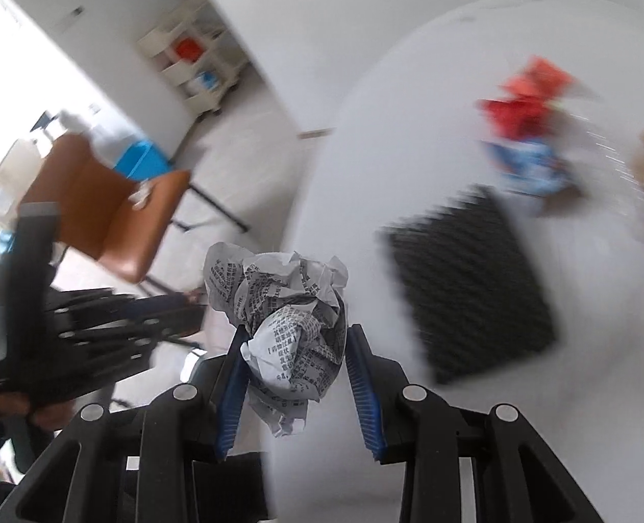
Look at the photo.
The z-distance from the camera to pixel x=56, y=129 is 1529 mm.
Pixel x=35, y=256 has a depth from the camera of 100 mm.
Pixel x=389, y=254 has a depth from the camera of 241 mm.
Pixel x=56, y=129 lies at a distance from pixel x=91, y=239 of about 1430 mm.
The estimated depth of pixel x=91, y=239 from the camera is 1004 mm.
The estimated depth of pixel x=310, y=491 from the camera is 179 mm.
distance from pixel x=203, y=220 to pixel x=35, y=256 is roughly 1534 mm
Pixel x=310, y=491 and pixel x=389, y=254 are 187 mm apart.
